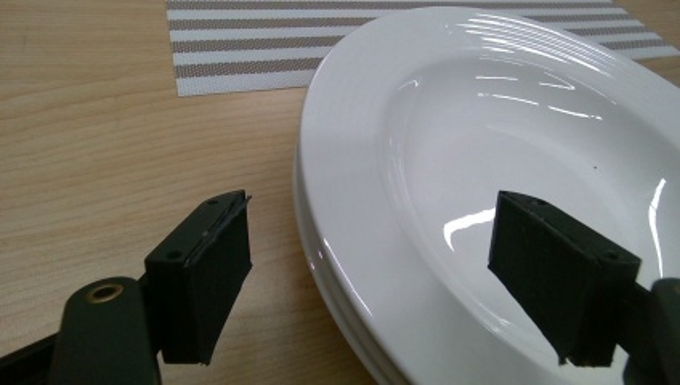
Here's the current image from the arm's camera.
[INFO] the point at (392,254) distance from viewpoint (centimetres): 10.0
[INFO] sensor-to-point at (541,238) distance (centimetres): 7.7
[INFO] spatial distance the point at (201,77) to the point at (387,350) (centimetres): 17.4
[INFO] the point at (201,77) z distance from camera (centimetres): 19.3
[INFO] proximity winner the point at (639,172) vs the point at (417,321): point at (417,321)
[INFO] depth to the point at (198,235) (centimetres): 7.4
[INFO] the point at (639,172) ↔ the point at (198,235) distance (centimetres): 20.6
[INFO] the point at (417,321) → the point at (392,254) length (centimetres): 1.9
